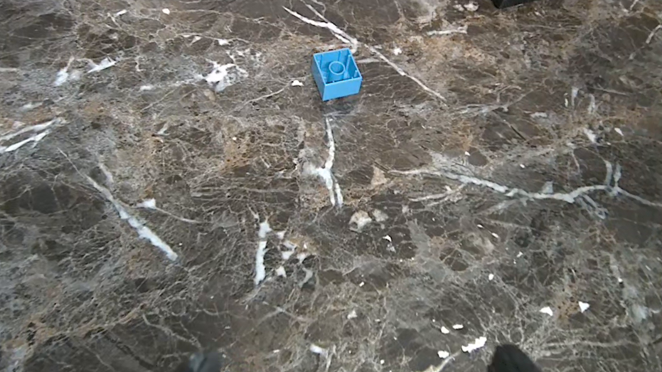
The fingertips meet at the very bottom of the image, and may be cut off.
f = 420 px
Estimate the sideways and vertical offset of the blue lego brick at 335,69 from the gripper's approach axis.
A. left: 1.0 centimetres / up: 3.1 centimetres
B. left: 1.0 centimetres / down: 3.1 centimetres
B. left: 1.0 centimetres / down: 3.1 centimetres
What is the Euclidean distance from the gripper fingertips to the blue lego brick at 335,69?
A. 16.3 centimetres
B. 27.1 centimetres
B. 27.1 centimetres
